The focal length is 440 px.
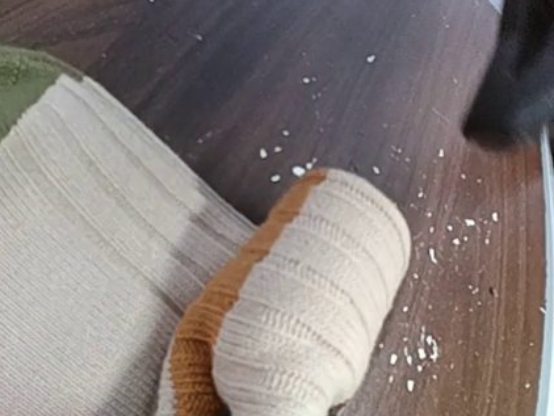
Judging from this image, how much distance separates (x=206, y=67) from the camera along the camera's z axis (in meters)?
0.156

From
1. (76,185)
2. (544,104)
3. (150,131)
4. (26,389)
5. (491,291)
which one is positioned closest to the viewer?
(544,104)

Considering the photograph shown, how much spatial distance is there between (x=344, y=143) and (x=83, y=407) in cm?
14.0

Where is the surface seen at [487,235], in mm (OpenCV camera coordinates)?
(116, 16, 225)

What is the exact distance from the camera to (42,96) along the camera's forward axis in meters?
0.110

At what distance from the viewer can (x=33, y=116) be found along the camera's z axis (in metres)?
0.106

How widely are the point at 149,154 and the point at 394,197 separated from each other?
0.359 ft

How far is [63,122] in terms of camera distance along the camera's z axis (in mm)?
110

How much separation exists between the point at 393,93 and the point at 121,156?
0.156 m

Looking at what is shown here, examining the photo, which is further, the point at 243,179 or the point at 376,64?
the point at 376,64

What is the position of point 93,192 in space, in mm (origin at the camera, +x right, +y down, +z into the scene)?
(-48, -4, 109)

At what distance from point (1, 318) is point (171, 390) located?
4.3cm

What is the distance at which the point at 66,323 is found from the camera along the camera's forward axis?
0.309 feet

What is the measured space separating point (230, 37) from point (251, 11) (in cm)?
2.5

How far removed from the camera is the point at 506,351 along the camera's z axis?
197 millimetres

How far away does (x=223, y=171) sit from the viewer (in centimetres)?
14.3

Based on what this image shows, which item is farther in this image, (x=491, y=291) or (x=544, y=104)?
(x=491, y=291)

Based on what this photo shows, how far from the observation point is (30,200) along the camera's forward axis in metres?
0.098

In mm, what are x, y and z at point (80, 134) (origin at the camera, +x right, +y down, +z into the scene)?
(-54, -20, 112)

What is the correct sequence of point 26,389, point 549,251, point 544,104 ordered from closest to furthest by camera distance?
point 544,104 → point 26,389 → point 549,251

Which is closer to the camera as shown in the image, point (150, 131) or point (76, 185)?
point (76, 185)

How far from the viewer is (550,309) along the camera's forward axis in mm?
243

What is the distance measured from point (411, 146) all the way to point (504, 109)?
0.148 meters
